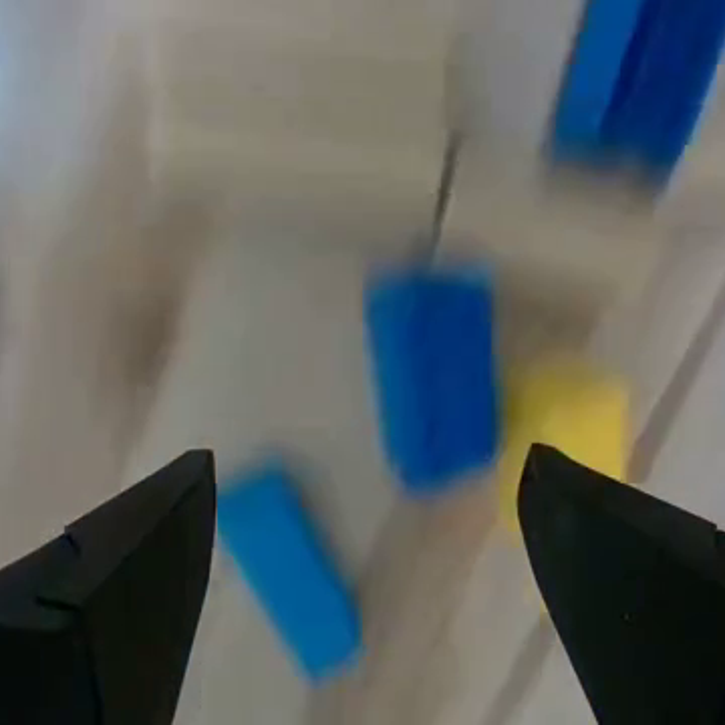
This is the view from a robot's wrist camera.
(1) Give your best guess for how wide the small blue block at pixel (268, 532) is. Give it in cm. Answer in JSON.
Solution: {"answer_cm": 2.4}
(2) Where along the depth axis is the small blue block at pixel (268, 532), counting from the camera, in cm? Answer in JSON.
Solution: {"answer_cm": 19.9}
